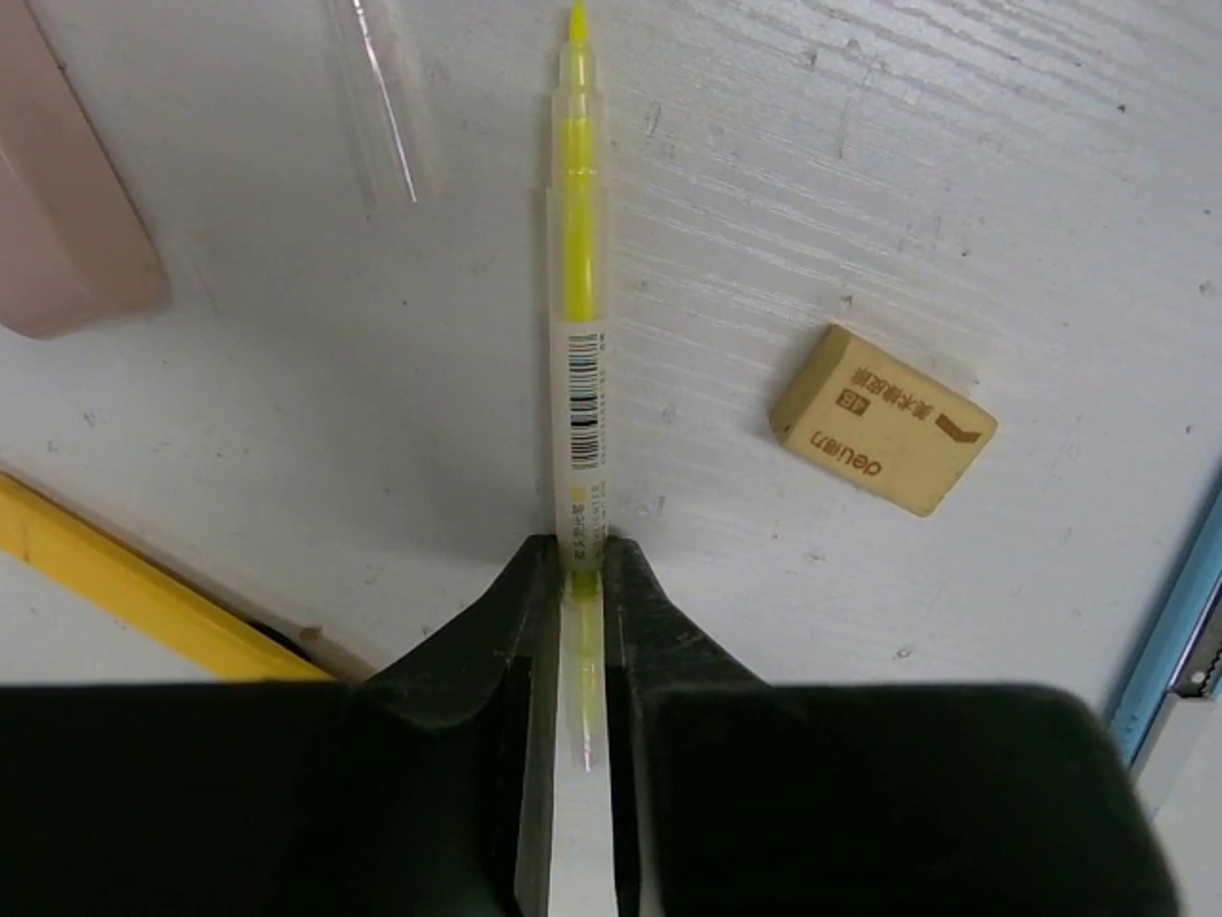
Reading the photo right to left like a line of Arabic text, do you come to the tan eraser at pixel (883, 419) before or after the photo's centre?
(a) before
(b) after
(a) before

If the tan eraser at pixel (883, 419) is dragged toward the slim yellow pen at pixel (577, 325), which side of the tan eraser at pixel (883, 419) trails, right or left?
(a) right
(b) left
(a) right

